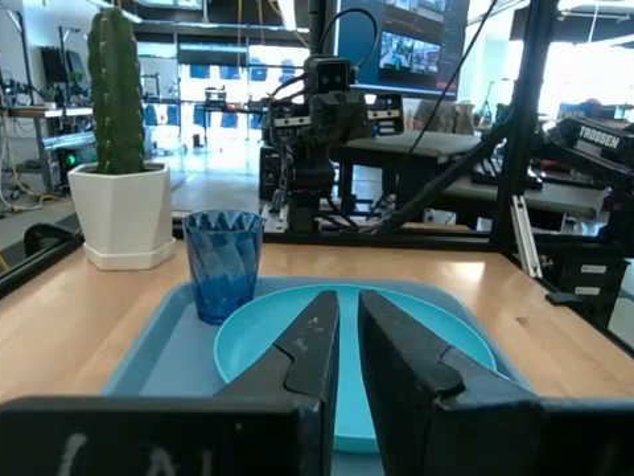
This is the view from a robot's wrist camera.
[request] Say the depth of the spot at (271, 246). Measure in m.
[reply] 0.745 metres
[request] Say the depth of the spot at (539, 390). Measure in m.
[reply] 0.399 metres
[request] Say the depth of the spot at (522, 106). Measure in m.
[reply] 0.738 metres
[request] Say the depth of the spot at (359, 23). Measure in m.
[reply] 1.133 metres
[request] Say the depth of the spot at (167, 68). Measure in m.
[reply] 5.124 metres
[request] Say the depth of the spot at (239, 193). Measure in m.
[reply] 4.306 metres
